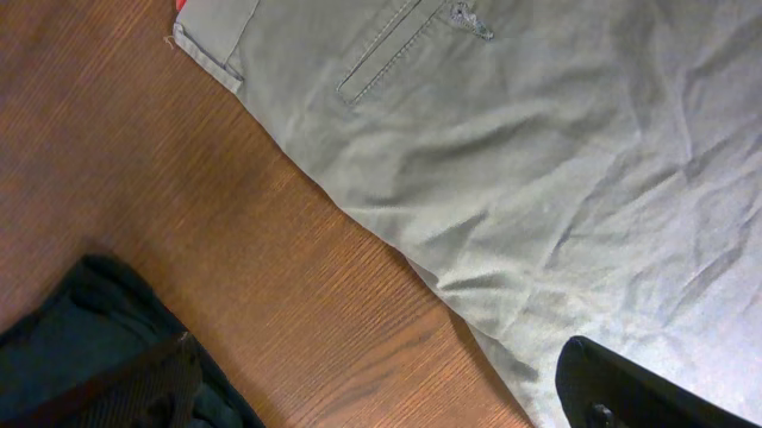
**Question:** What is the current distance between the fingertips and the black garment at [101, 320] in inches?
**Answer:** 10.1 inches

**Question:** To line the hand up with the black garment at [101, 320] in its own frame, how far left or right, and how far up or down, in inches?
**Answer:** 7.5 inches left, 4.2 inches down

